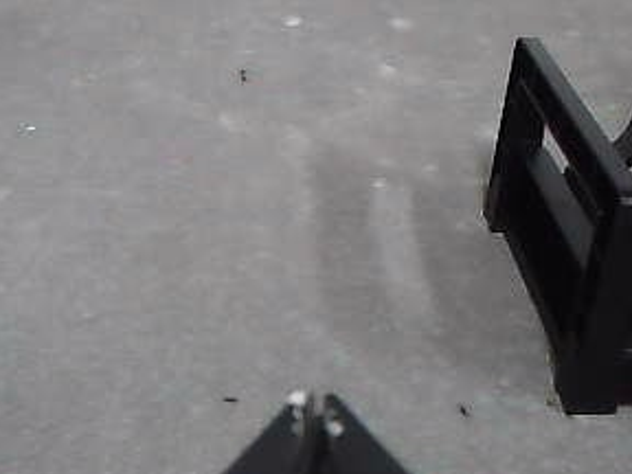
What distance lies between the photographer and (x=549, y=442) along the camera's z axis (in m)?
0.299

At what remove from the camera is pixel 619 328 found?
0.979 feet

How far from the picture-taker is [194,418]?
298 millimetres

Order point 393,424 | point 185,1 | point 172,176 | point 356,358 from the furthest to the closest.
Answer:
point 185,1, point 172,176, point 356,358, point 393,424

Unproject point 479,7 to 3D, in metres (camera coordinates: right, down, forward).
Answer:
(0.100, -0.141, 0.611)

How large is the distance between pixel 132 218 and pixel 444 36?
256 millimetres

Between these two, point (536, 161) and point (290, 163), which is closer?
point (536, 161)

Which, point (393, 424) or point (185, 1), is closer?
point (393, 424)

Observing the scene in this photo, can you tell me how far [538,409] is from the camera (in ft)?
1.020

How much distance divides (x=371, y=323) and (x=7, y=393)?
121 millimetres

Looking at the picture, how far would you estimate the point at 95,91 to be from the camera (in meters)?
0.479

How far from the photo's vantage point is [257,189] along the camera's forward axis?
411mm

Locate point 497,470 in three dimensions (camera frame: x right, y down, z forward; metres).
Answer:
(0.052, 0.067, 0.288)

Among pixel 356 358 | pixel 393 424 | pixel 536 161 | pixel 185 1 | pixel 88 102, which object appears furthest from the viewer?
pixel 185 1

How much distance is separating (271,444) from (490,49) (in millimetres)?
470

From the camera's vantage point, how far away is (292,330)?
335mm

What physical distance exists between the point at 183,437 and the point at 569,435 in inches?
4.56

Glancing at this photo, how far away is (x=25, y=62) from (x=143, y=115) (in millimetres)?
83

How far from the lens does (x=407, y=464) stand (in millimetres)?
288

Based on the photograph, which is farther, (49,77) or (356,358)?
(49,77)

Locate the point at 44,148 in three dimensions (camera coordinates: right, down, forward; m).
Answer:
(-0.117, -0.038, 0.429)

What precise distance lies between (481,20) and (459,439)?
0.355m

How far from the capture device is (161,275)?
35.7 centimetres
